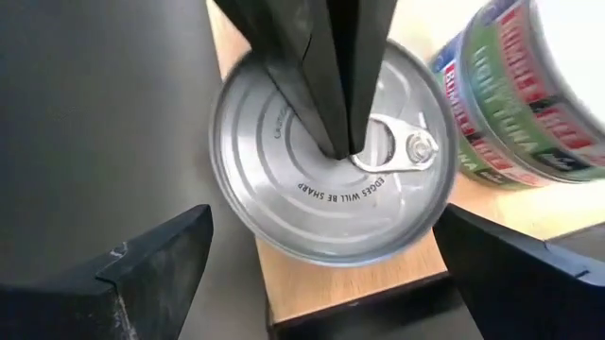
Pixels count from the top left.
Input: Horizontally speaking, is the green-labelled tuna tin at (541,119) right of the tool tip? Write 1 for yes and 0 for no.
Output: 1
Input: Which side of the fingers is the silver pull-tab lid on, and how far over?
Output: In the left-right direction, the silver pull-tab lid is displaced from the claw by 1.2 inches to the right.
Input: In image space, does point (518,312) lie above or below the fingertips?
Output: In the shot, point (518,312) is below the fingertips.
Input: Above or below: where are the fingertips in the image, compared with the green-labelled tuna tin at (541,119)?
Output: In the image, the fingertips are below the green-labelled tuna tin at (541,119).
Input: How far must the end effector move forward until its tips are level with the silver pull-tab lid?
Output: In the gripper's forward direction, the gap from the tips to the silver pull-tab lid measures 0.5 inches.
